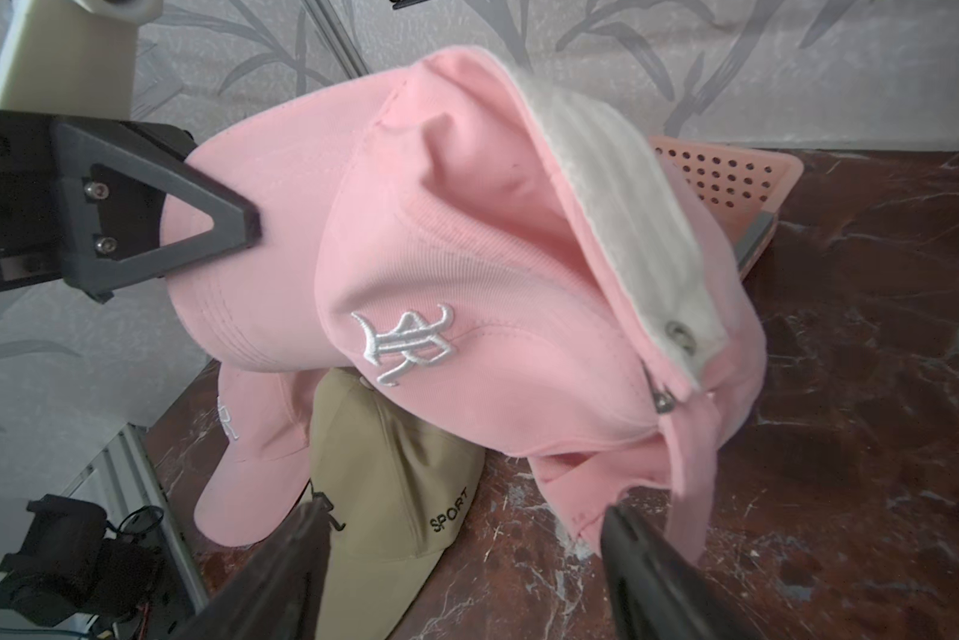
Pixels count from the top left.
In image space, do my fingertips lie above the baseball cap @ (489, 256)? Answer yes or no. No
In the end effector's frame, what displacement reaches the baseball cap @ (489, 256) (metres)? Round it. 0.01 m to the right / 0.04 m up / 0.05 m forward
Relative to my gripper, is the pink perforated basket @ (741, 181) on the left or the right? Right
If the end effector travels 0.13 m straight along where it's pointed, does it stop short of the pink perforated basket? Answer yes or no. Yes
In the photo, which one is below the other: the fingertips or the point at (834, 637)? The point at (834, 637)
